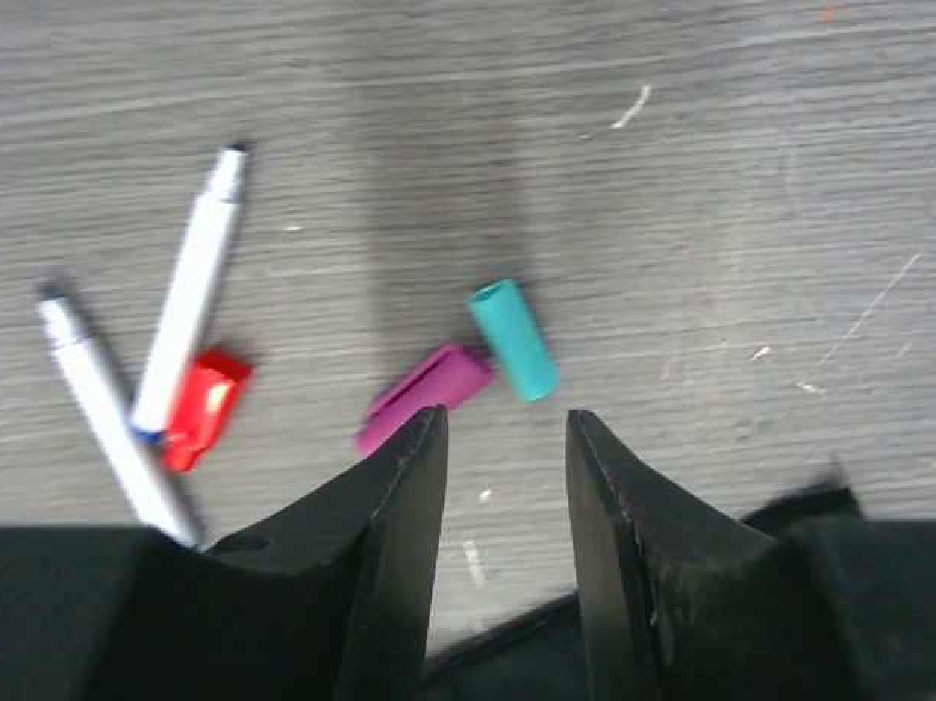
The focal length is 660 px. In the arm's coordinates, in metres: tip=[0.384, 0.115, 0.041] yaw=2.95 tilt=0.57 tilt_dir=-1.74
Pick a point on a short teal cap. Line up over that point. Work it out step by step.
Short teal cap: at (514, 338)
Spot straight below the gripper: (505, 385)
Offset right in the image ≈ 0.002 m
Offset up in the image ≈ 0.014 m
Image right, in the arm's axes = (cos(yaw), sin(yaw)) = (cos(2.95), sin(2.95)) = (-0.982, 0.190)
Image up, in the arm's axes = (-sin(yaw), cos(yaw)) = (-0.190, -0.982)
Move = offset right * image right + offset up * image up = 0.002 * (-0.982, 0.190) + 0.014 * (-0.190, -0.982) = (-0.005, -0.013) m
Target = tip + move = (0.384, 0.115) + (-0.005, -0.013) = (0.379, 0.102) m
Length of the move = sqrt((-0.005)^2 + (-0.013)^2) = 0.014 m
Lined up to begin with (within 0.02 m)? 0.014 < 0.02, so yes
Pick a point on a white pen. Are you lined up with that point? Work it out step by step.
White pen: at (190, 326)
Spot straight below the gripper: (505, 385)
Offset right in the image ≈ -0.081 m
Offset up in the image ≈ 0.016 m
Image right, in the arm's axes = (cos(yaw), sin(yaw)) = (cos(2.95), sin(2.95)) = (-0.982, 0.190)
Image up, in the arm's axes = (-sin(yaw), cos(yaw)) = (-0.190, -0.982)
Move = offset right * image right + offset up * image up = -0.081 * (-0.982, 0.190) + 0.016 * (-0.190, -0.982) = (0.077, -0.031) m
Target = tip + move = (0.384, 0.115) + (0.077, -0.031) = (0.461, 0.084) m
Length of the move = sqrt(0.077^2 + (-0.031)^2) = 0.083 m
Lined up (within 0.02 m)? 0.083 >= 0.02, so no
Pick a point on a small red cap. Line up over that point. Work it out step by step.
Small red cap: at (205, 406)
Spot straight below the gripper: (505, 385)
Offset right in the image ≈ -0.078 m
Offset up in the image ≈ -0.004 m
Image right, in the arm's axes = (cos(yaw), sin(yaw)) = (cos(2.95), sin(2.95)) = (-0.982, 0.190)
Image up, in the arm's axes = (-sin(yaw), cos(yaw)) = (-0.190, -0.982)
Move = offset right * image right + offset up * image up = -0.078 * (-0.982, 0.190) + (-0.004) * (-0.190, -0.982) = (0.077, -0.011) m
Target = tip + move = (0.384, 0.115) + (0.077, -0.011) = (0.461, 0.104) m
Length of the move = sqrt(0.077^2 + (-0.011)^2) = 0.078 m
Lined up to begin with (within 0.02 m)? 0.078 >= 0.02, so no
